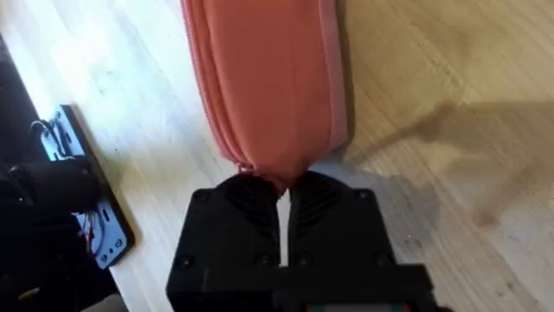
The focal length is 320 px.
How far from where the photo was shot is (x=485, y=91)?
0.180m

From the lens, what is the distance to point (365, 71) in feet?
0.697

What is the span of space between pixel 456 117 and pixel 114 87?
334mm

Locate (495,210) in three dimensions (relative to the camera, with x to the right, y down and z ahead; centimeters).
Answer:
(12.3, 3.4, 18.1)

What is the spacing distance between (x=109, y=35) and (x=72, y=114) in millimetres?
117

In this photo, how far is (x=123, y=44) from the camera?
0.337 metres

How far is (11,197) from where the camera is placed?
11.53 inches

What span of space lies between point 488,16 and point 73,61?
42.7 centimetres

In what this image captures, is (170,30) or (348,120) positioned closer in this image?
(348,120)

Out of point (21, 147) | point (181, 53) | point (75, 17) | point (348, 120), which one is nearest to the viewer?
point (348, 120)

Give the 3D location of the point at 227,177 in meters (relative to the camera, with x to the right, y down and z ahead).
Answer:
(-0.047, 0.023, 0.279)

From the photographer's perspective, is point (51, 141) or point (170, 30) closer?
point (170, 30)

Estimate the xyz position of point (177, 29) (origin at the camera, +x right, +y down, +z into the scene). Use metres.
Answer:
(-0.097, -0.115, 0.296)

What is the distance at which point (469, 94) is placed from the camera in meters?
0.184

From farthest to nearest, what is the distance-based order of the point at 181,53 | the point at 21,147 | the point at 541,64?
the point at 21,147 > the point at 181,53 > the point at 541,64

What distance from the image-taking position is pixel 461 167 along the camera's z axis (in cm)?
18.8

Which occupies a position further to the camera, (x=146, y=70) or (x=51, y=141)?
(x=51, y=141)

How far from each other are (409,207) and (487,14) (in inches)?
4.75

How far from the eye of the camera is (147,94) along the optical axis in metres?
0.323

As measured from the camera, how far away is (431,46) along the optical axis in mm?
192

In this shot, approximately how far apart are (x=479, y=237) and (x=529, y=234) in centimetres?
2.4

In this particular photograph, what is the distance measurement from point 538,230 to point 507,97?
0.075m

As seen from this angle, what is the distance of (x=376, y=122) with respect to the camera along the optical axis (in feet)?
0.694
